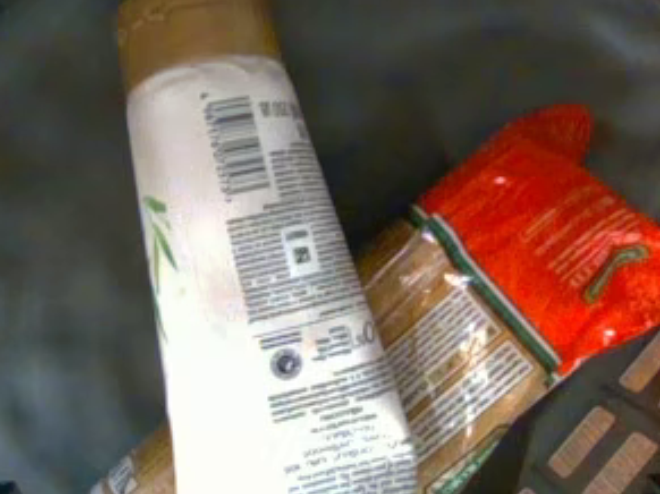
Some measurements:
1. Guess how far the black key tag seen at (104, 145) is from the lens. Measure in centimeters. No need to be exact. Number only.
Not visible.
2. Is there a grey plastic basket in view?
No.
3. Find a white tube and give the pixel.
(257, 307)
